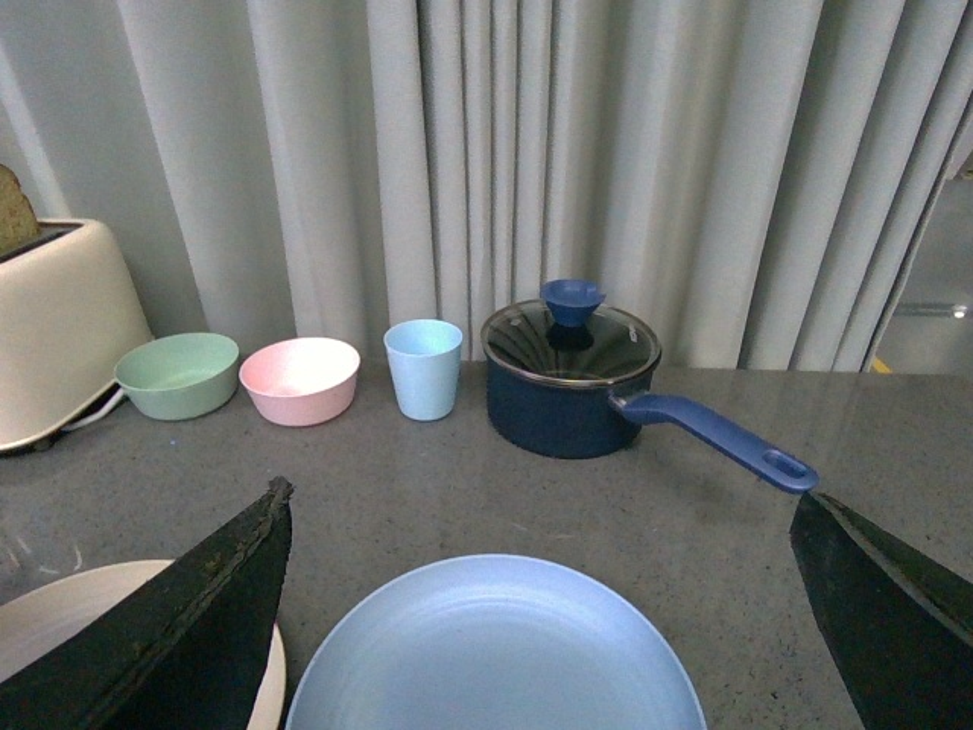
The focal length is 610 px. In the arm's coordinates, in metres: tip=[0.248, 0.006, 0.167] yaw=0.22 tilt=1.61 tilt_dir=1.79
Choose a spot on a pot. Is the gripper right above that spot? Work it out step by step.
Pot: at (569, 384)
Spot straight below the gripper: below the image
Gap right in the image ≈ 0.056 m
Gap up in the image ≈ 0.371 m
Image right, in the arm's axes = (cos(yaw), sin(yaw)) = (cos(0.22), sin(0.22)) = (0.976, 0.218)
Image up, in the arm's axes = (-sin(yaw), cos(yaw)) = (-0.218, 0.976)
Move = gap right * image right + gap up * image up = 0.056 * (0.976, 0.218) + 0.371 * (-0.218, 0.976) = (-0.026, 0.374) m
Target = tip + move = (0.248, 0.006) + (-0.026, 0.374) = (0.222, 0.380) m
Length of the move = sqrt((-0.026)^2 + 0.374^2) = 0.375 m
Lined up (within 0.02 m)? 0.375 >= 0.02, so no
